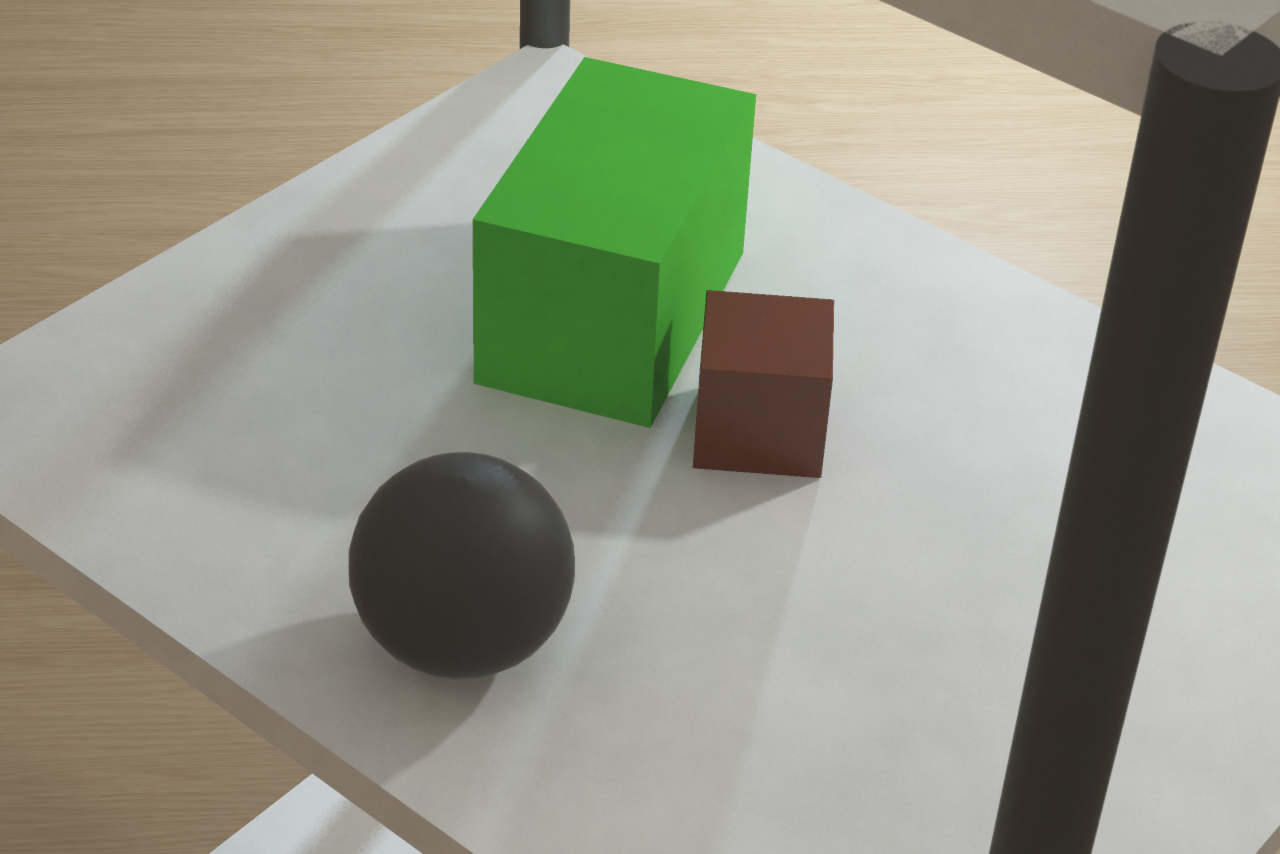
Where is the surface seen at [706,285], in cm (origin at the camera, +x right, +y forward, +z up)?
(2.0, 71.8, 4.2)

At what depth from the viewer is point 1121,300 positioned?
1.136 feet

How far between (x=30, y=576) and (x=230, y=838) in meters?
0.189

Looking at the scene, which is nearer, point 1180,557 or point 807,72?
point 1180,557

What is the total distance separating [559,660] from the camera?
2.037 ft

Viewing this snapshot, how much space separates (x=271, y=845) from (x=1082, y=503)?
0.612 metres

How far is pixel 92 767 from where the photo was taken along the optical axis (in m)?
0.971

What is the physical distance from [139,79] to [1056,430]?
2.608 ft

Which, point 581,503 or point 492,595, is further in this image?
point 581,503

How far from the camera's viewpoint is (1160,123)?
1.071 feet

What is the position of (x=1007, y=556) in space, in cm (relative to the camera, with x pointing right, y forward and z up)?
(10.0, 65.7, -3.5)

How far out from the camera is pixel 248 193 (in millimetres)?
1277

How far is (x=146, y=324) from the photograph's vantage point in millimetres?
719

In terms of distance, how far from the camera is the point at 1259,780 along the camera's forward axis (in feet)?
1.966

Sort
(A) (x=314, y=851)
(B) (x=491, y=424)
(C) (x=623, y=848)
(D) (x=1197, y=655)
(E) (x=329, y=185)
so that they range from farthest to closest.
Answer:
(A) (x=314, y=851)
(E) (x=329, y=185)
(B) (x=491, y=424)
(D) (x=1197, y=655)
(C) (x=623, y=848)

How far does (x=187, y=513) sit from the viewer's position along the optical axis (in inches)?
25.88

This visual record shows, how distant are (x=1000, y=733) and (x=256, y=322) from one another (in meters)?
0.259
